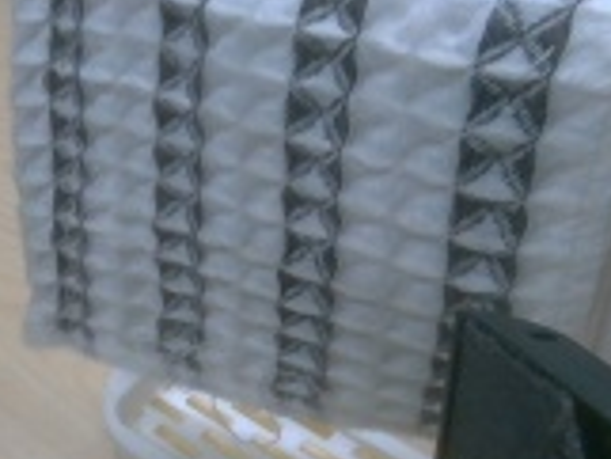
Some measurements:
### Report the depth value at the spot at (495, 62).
about 144 millimetres

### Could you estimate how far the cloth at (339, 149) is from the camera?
about 165 millimetres

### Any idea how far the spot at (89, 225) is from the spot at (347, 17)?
about 88 millimetres

